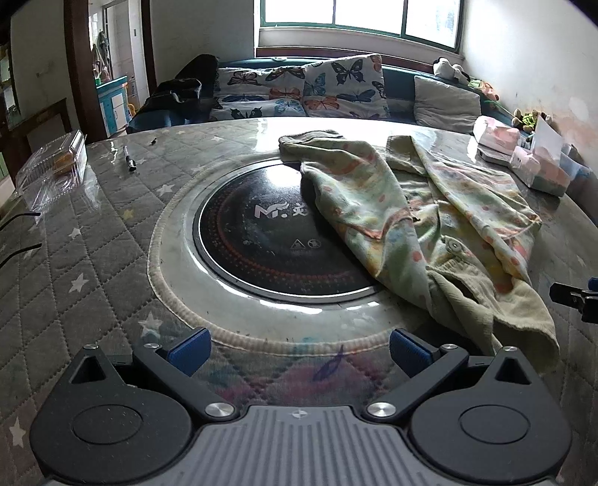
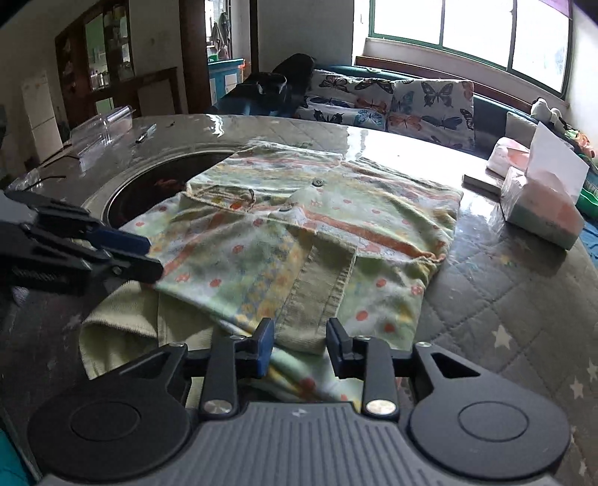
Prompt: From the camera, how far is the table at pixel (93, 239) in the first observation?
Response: Around 9.8 inches.

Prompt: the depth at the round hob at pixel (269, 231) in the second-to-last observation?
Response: Depth: 10.3 inches.

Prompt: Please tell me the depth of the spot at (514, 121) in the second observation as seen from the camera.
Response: 49.7 inches or so.

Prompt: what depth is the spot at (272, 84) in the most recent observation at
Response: It's 55.2 inches away.

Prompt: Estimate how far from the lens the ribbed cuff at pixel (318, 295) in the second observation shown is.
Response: Depth: 7.7 inches.

